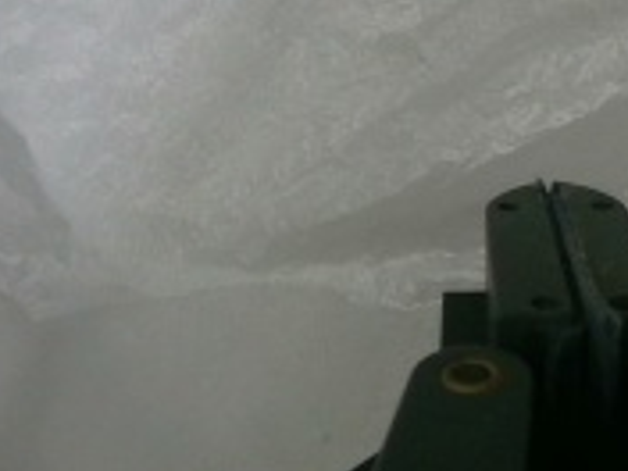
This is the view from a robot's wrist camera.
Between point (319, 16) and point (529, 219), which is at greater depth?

Point (319, 16), it's more distant.

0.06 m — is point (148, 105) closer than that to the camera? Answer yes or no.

no

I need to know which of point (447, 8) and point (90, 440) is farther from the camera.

That would be point (90, 440).

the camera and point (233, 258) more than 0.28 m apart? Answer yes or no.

no

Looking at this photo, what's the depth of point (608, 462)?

0.074 m, roughly.

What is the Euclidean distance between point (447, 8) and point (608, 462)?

Close to 0.073 m.

